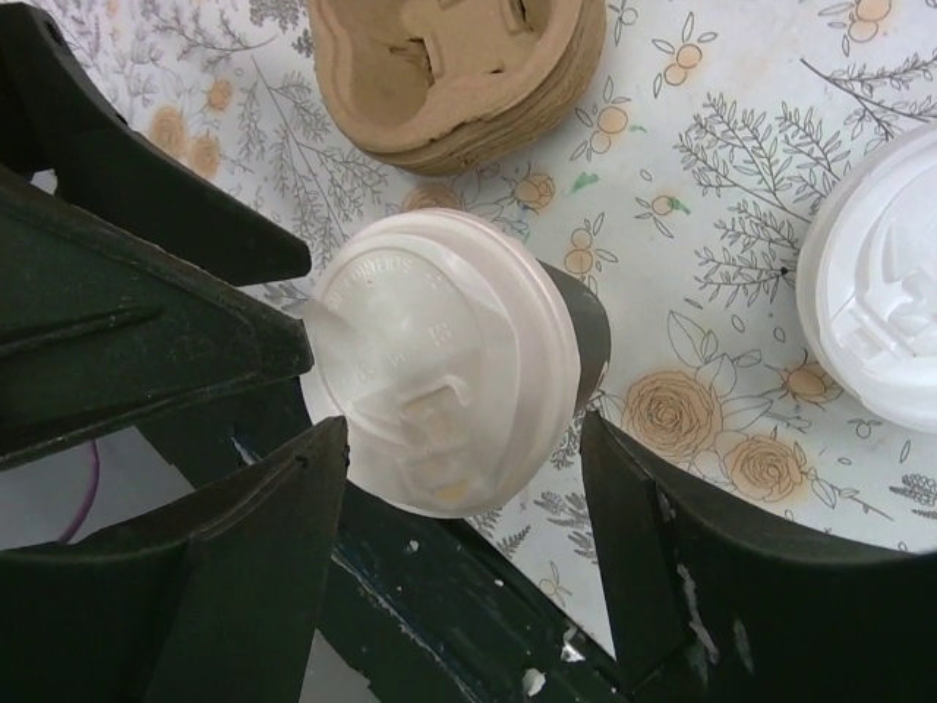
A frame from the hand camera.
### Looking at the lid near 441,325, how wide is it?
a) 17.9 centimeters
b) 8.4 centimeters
b)

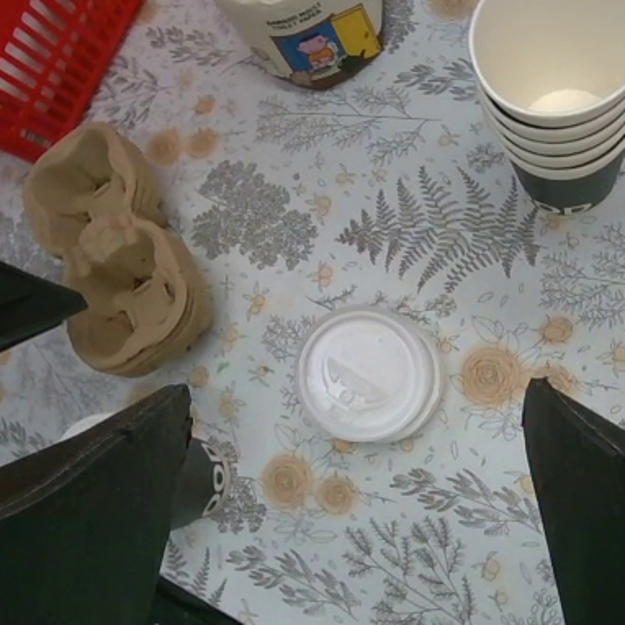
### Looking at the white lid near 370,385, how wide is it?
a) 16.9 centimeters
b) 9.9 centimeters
b)

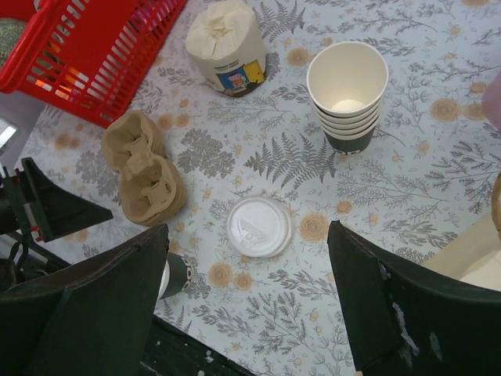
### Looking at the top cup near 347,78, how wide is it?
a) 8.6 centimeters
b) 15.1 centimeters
a)

